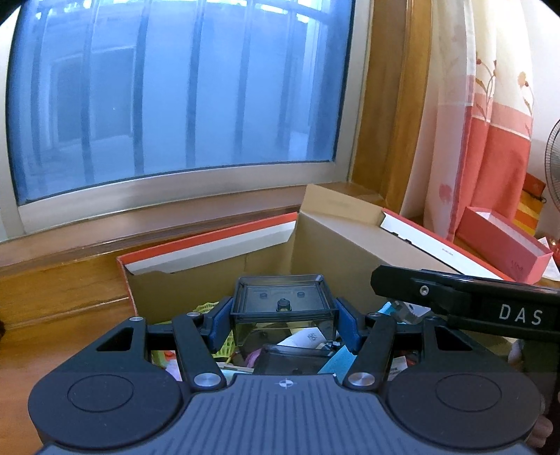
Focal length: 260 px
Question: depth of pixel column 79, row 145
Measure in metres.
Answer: About 0.296 metres

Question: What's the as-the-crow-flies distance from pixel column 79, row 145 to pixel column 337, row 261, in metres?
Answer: About 0.428 metres

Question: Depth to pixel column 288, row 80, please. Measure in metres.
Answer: About 0.446 metres

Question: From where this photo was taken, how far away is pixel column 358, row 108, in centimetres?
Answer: About 54.2 centimetres

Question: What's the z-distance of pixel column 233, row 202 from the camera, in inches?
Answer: About 17.4 inches

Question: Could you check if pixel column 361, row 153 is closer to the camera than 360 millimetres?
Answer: No

